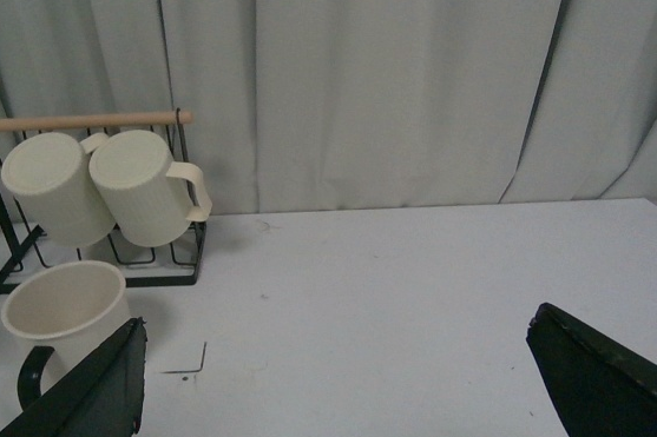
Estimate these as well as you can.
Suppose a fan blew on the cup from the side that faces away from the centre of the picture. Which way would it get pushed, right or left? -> Right.
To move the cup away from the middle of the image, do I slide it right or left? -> Left.
